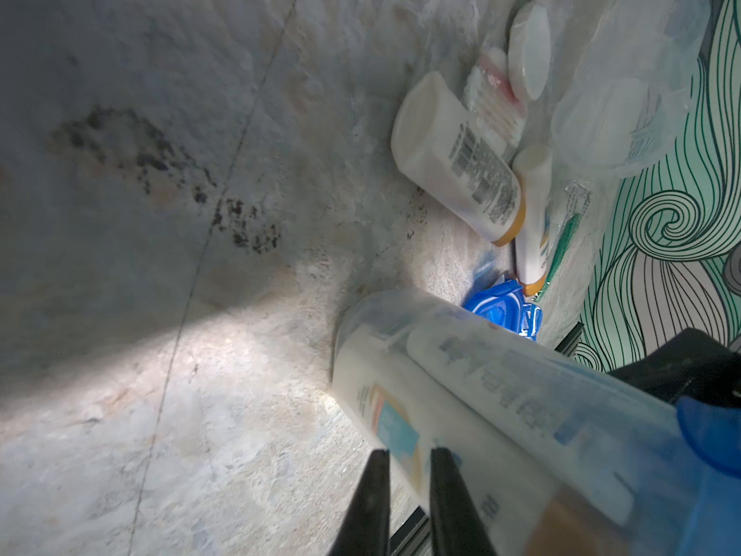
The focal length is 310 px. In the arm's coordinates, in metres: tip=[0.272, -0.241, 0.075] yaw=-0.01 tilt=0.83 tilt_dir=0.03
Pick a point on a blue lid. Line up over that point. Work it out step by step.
Blue lid: at (500, 304)
Spot straight below the gripper: (409, 460)
Offset right in the picture ~ 0.168 m
Offset up in the picture ~ -0.036 m, after correcting for the viewing angle (in raw pixels, the point is above the landing spot)
Picture right, in the arm's axes = (cos(yaw), sin(yaw)) = (cos(-0.01), sin(-0.01)) = (1.000, -0.010)
Picture up, in the arm's axes = (-sin(yaw), cos(yaw)) = (0.010, 1.000)
Move = offset right * picture right + offset up * picture up = 0.168 * (1.000, -0.010) + (-0.036) * (0.010, 1.000) = (0.168, -0.038) m
Target = tip + move = (0.272, -0.241) + (0.168, -0.038) = (0.440, -0.279) m
Length of the move = sqrt(0.168**2 + (-0.038)**2) = 0.172 m
Lined up before the move (within 0.02 m)? 0.172 >= 0.02, so no
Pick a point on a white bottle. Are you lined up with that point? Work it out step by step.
White bottle: at (445, 157)
Spot straight below the gripper: (409, 460)
Offset right in the picture ~ 0.068 m
Offset up in the picture ~ 0.076 m
Picture right, in the arm's axes = (cos(yaw), sin(yaw)) = (cos(-0.01), sin(-0.01)) = (1.000, -0.010)
Picture up, in the arm's axes = (-sin(yaw), cos(yaw)) = (0.010, 1.000)
Move = offset right * picture right + offset up * picture up = 0.068 * (1.000, -0.010) + 0.076 * (0.010, 1.000) = (0.069, 0.075) m
Target = tip + move = (0.272, -0.241) + (0.069, 0.075) = (0.341, -0.166) m
Length of the move = sqrt(0.069**2 + 0.075**2) = 0.102 m
Lined up (within 0.02 m)? 0.102 >= 0.02, so no
